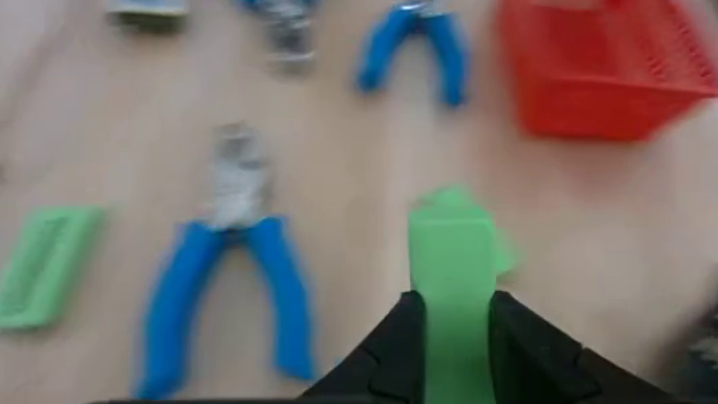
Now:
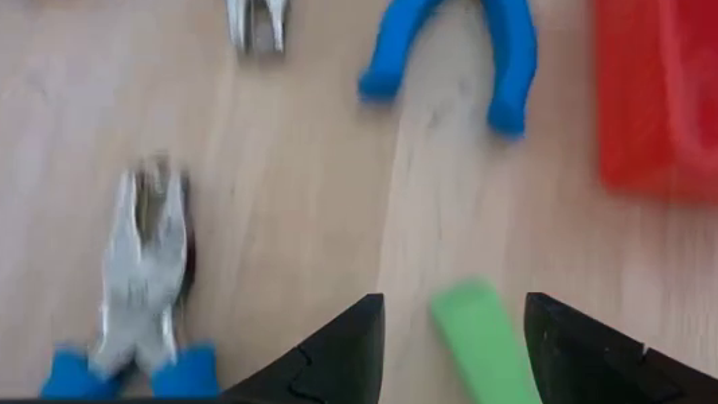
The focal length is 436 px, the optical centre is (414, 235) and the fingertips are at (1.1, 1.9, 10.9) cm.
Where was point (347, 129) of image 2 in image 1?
[350, 113]
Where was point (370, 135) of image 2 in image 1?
[368, 116]
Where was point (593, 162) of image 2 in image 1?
[517, 118]
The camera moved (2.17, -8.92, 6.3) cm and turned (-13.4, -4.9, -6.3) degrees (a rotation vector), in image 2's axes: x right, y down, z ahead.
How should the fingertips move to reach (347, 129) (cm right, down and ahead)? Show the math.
Same point in image 1: (350, 113)
Lens distortion: small
Without the rotation = (350, 113) rotated by (13.4, 4.9, 6.3) degrees = (404, -10)
Parallax in y = -10 - 129 = -139 px
Pixels from centre = -10 - 235 = -245 px
Depth = (focal length * move down - pixels from centre * move ahead) / parallax = (436 * (-8.92) - (-245) * 6.3) / (-139) = (-3889.12 - (-1543.5)) / (-139) = -2345.62 / (-139) = 16.9 cm
Right of the camera = (x - centre x) * depth / focal length = (347 - 414) * 16.9 / 436 = -2.6 cm
Down from the camera = (y - centre y) * depth / focal length = (129 - 235) * 16.9 / 436 = -4.1 cm
Offset = (right, down, depth) - fingertips = (-2.6, -4.1, 16.9) - (1.1, 1.9, 10.9) = (-3.7, -6.0, 6.0) cm
Between the fingers? no
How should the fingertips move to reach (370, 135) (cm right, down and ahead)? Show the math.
Same point in image 1: (368, 116)
Lens distortion: small
Without the rotation = (368, 116) rotated by (13.4, 4.9, 6.3) degrees = (423, -5)
Parallax in y = -5 - 135 = -140 px
Pixels from centre = -5 - 235 = -240 px
Depth = (focal length * move down - pixels from centre * move ahead) / parallax = (436 * (-8.92) - (-240) * 6.3) / (-140) = (-3889.12 - (-1512)) / (-140) = -2377.12 / (-140) = 17.0 cm
Right of the camera = (x - centre x) * depth / focal length = (370 - 414) * 17.0 / 436 = -1.7 cm
Down from the camera = (y - centre y) * depth / focal length = (135 - 235) * 17.0 / 436 = -3.9 cm
Offset = (right, down, depth) - fingertips = (-1.7, -3.9, 17.0) - (1.1, 1.9, 10.9) = (-2.8, -5.8, 6.1) cm
Between the fingers? no
